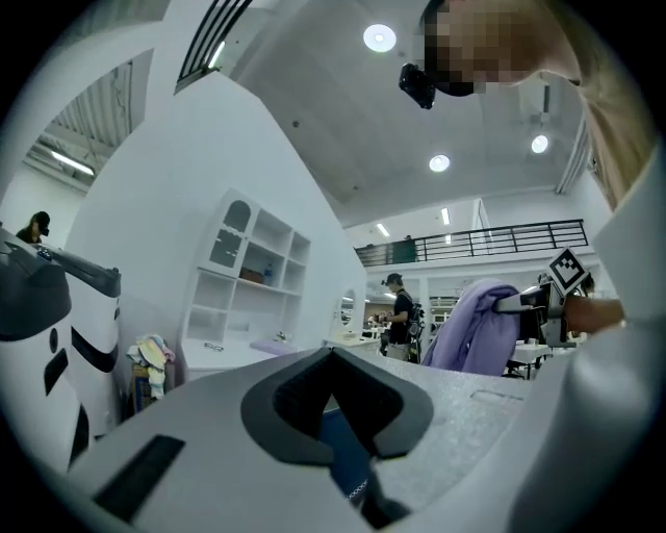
Query: How far is point <395, 126> from me, looking through this camera?
1. 3.53 meters 2. 2.12 meters
Result: 1
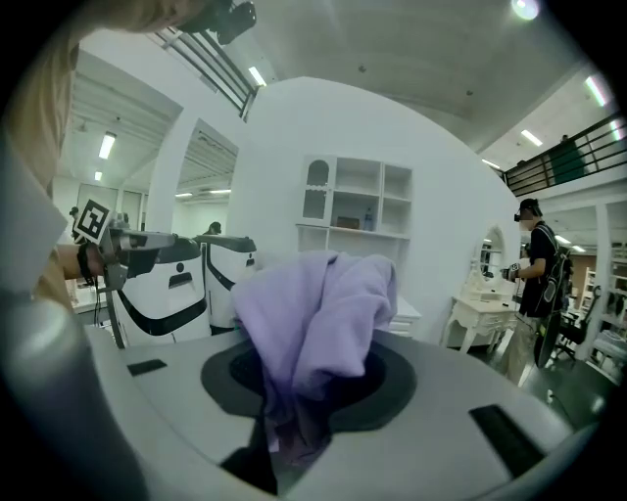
Query: How far is point <324, 243> from me, looking through this camera?
1. 1.49 meters 2. 3.83 meters 3. 6.14 meters 4. 2.39 meters
Result: 1
